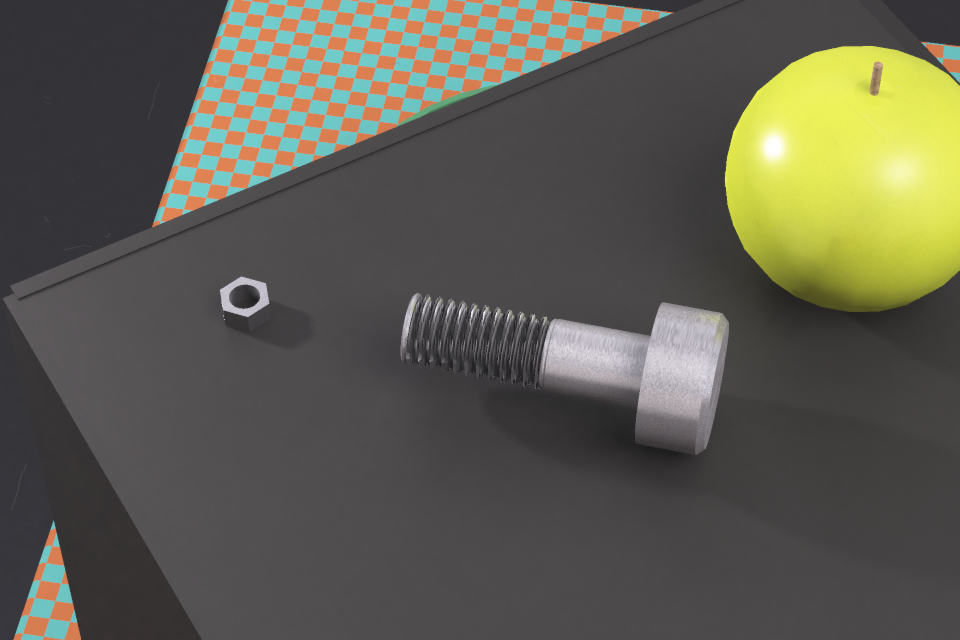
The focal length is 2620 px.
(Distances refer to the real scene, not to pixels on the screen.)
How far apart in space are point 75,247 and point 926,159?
53.62 inches

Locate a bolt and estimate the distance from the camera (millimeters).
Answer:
(586, 361), 686 millimeters

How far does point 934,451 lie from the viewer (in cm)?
70.0

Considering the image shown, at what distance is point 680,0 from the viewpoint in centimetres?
214.2

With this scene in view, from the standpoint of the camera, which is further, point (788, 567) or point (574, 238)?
point (574, 238)

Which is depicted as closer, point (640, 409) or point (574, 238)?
point (640, 409)

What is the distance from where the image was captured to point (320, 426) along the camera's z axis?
706 mm

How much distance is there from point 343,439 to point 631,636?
0.319 feet

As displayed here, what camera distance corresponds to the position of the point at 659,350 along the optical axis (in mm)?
675

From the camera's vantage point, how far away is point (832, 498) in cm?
69.0

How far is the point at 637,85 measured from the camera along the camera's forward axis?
2.578 feet

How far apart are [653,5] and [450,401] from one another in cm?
146.2

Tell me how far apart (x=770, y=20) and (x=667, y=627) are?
22.2cm

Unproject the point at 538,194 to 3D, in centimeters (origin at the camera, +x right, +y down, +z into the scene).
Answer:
(1.7, -3.6, 75.8)

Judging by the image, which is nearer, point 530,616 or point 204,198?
point 530,616

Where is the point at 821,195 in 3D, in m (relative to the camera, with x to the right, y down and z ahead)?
(0.089, -0.032, 0.684)

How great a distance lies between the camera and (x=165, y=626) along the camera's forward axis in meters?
0.71

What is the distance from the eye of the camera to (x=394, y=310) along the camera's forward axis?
2.400 feet
